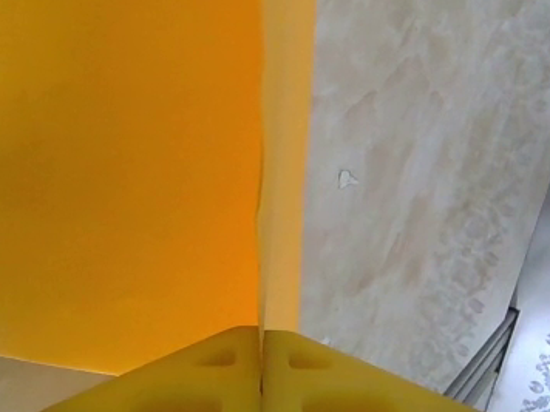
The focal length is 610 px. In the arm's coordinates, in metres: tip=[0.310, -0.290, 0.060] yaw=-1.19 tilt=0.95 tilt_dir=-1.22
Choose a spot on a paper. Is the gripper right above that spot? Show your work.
Paper: at (84, 73)
Going straight down, the gripper lands at: (129, 285)
Gap right in the image: about -0.003 m
Gap up in the image: about 0.041 m
Image right, in the arm's axes = (cos(yaw), sin(yaw)) = (cos(-1.19), sin(-1.19)) = (0.372, -0.928)
Image up, in the arm's axes = (-sin(yaw), cos(yaw)) = (0.928, 0.372)
Move = gap right * image right + gap up * image up = -0.003 * (0.372, -0.928) + 0.041 * (0.928, 0.372) = (0.037, 0.018) m
Goal = tip + move = (0.310, -0.290) + (0.037, 0.018) = (0.347, -0.272) m
Distance to move = sqrt(0.037^2 + 0.018^2) = 0.041 m
Lined up (within 0.02 m)? 0.041 >= 0.02, so no
